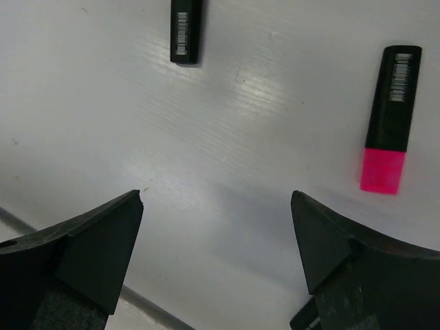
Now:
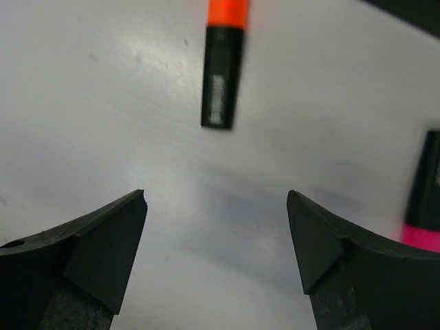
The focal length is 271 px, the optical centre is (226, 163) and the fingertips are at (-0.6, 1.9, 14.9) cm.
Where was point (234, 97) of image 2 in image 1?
[199, 31]
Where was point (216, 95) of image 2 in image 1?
[181, 31]
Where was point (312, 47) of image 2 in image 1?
out of view
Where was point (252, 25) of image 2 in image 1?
out of view
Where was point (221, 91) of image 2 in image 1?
[185, 27]
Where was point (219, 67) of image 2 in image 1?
[183, 4]
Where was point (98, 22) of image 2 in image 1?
out of view
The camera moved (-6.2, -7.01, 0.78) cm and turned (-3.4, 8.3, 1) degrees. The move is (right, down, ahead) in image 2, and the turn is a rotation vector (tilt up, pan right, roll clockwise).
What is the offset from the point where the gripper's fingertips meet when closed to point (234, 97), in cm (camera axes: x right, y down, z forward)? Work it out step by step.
In image 1: (199, 31)
Lens distortion: small
Without the rotation = (199, 31) rotated by (3.4, -8.3, -1) degrees = (154, 7)
Shift in y = 7 − 97 = -90 px
Pixels from centre = 7 − 163 = -156 px
Depth = (focal length × move down − pixels from centre × move ahead) ÷ shift = (271 × (-7.01) − (-156) × 0.78) ÷ (-90) = (-1899.71 − (-121.68)) ÷ (-90) = -1778.03 ÷ (-90) = 19.8 cm
Right of the camera = (x − centre x) × depth ÷ focal length = (234 − 226) × 19.8 ÷ 271 = 0.6 cm
Down from the camera = (y − centre y) × depth ÷ focal length = (97 − 163) × 19.8 ÷ 271 = -4.8 cm
From the fingertips = (right, down, depth) − fingertips = (0.6, -4.8, 19.8) − (-0.6, 1.9, 14.9) = (1.2, -6.7, 4.9) cm
Would closing now pinch that exact spot? no
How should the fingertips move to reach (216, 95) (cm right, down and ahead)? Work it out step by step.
In image 1: (181, 31)
Lens distortion: small
Without the rotation = (181, 31) rotated by (3.4, -8.3, -1) degrees = (135, 6)
Shift in y = 6 − 95 = -89 px
Pixels from centre = 6 − 163 = -157 px
Depth = (focal length × move down − pixels from centre × move ahead) ÷ shift = (271 × (-7.01) − (-157) × 0.78) ÷ (-89) = (-1899.71 − (-122.46)) ÷ (-89) = -1777.25 ÷ (-89) = 20.0 cm
Right of the camera = (x − centre x) × depth ÷ focal length = (216 − 226) × 20.0 ÷ 271 = -0.7 cm
Down from the camera = (y − centre y) × depth ÷ focal length = (95 − 163) × 20.0 ÷ 271 = -5.0 cm
From the fingertips = (right, down, depth) − fingertips = (-0.7, -5.0, 20.0) − (-0.6, 1.9, 14.9) = (-0.1, -6.9, 5.1) cm
Would closing now pinch that exact spot? no
